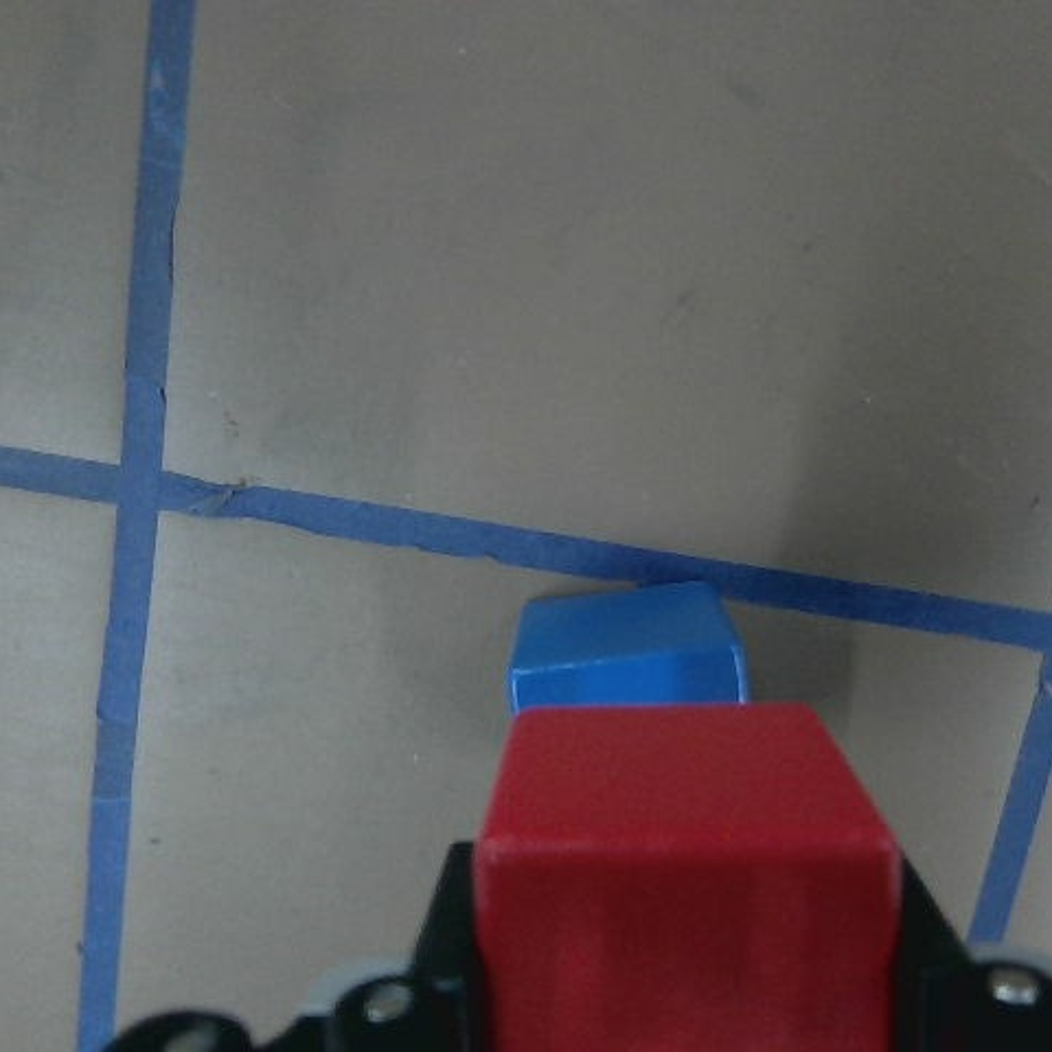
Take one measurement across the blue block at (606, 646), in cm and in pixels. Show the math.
Real span: about 4.9 cm
Opposite edges: (514, 651), (739, 641)
Span in pixels = sqrt((739 - 514)^2 + (651 - 641)^2) = 225 px
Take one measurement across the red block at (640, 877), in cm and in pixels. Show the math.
Real span: about 5.1 cm
Opposite edges: (476, 877), (899, 877)
Span in pixels = 899 - 476 = 423 px
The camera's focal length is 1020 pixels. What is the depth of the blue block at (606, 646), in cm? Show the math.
Distance = focal length * real span / span in pixels = 1020 * 4.9 / 225 = 22.2 cm
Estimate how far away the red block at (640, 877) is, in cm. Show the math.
Distance = focal length * real span / span in pixels = 1020 * 5.1 / 423 = 12.3 cm
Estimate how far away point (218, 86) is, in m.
0.232
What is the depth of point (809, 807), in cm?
12.9
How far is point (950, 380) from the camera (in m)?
0.248
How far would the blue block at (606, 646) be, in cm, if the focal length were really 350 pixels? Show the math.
Distance = focal length * real span / span in pixels = 350 * 4.9 / 225 = 7.6 cm
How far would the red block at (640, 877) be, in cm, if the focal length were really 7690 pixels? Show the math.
Distance = focal length * real span / span in pixels = 7690 * 5.1 / 423 = 92.7 cm
